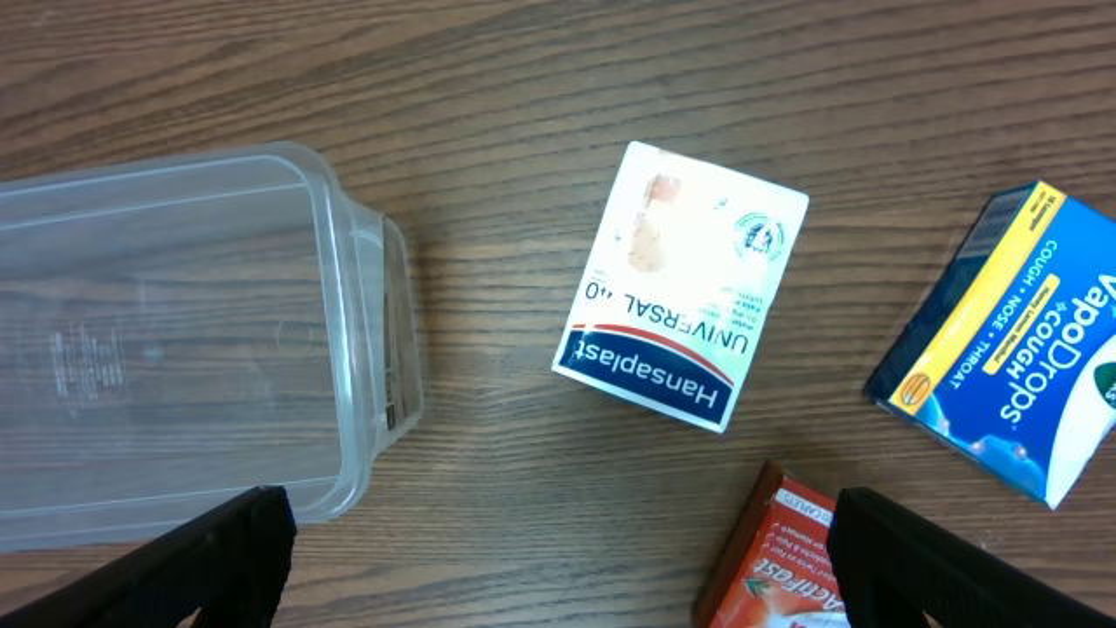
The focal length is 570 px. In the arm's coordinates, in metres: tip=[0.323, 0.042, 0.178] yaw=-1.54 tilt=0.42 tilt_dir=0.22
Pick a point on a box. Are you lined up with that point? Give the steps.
Box: at (998, 368)
Spot straight below the gripper: (583, 385)
Error right in the picture ≈ 0.172 m
Error up in the picture ≈ 0.010 m
Picture right, in the arm's axes = (cos(yaw), sin(yaw)) = (cos(-1.54), sin(-1.54)) = (0.031, -1.000)
Picture up, in the arm's axes = (-sin(yaw), cos(yaw)) = (1.000, 0.031)
Move = error right × picture right + error up × picture up = 0.172 × (0.031, -1.000) + 0.010 × (1.000, 0.031) = (0.015, -0.172) m
New position = tip + move = (0.323, 0.042) + (0.015, -0.172) = (0.338, -0.130) m
Distance to move = √(0.015² + (-0.172)²) = 0.173 m
Lined up (within 0.02 m)? 0.173 ≥ 0.02, so no
